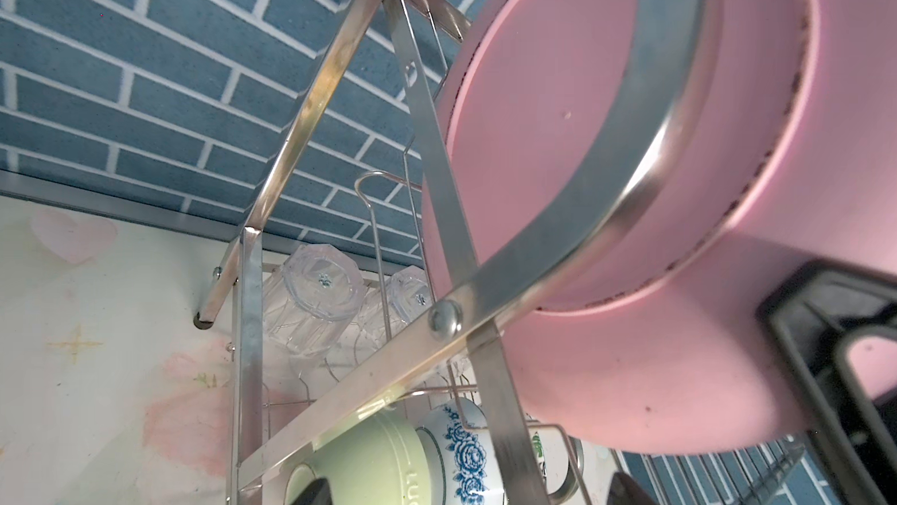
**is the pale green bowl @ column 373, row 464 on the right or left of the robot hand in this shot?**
left

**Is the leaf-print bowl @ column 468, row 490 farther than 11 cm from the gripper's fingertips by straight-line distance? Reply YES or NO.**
YES

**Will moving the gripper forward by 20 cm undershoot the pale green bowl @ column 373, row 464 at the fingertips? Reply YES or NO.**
NO

